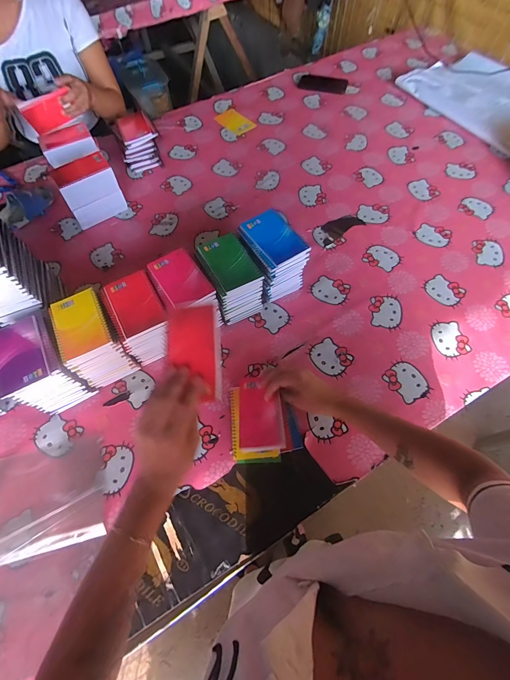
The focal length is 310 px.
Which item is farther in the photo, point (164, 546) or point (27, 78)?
point (27, 78)

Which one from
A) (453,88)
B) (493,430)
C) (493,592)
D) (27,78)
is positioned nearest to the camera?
(493,592)

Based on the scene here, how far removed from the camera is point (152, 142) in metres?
0.912

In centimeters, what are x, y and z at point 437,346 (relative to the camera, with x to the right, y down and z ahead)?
(39.1, 1.5, 67.1)

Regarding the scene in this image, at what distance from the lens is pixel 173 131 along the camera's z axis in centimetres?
102.5

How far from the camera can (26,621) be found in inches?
18.54

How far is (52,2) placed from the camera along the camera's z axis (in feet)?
2.848

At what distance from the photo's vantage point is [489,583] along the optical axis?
20.3 centimetres

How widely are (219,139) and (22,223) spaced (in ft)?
2.079

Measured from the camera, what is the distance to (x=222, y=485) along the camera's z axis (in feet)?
1.825

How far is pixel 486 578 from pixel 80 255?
92.6 centimetres

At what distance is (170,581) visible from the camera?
498 mm

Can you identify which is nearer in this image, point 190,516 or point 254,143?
point 190,516

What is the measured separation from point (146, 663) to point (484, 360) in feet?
4.993

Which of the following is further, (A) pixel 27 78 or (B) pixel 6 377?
(A) pixel 27 78

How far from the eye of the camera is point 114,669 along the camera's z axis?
0.319 metres

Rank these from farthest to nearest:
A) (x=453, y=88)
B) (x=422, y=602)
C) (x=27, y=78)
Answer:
(x=453, y=88) > (x=27, y=78) > (x=422, y=602)

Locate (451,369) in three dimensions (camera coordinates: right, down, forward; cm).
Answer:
(40.4, 6.0, 64.3)

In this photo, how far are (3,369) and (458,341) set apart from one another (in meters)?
0.880

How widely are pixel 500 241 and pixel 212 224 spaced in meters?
0.741

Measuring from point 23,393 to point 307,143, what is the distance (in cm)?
100.9

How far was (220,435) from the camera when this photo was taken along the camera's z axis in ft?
1.949

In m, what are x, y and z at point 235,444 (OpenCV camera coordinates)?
(-0.035, 0.188, 0.566)
